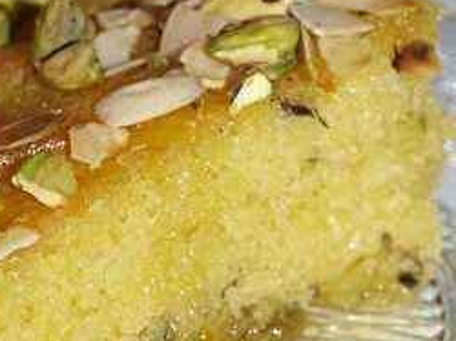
Q1. how long is the sliced almond @ x=148, y=99 actually, not in the image
I need it in cm.
A1. 1.8

Q2. I'd like the real length of the green pistachio nut @ x=259, y=44, please. I need it in cm.
A2. 1.6

Q3. Based on this photo, what's the distance between the sliced almond @ x=148, y=99 and the cake layer side @ x=145, y=263 (cm)?
A3. 2.8

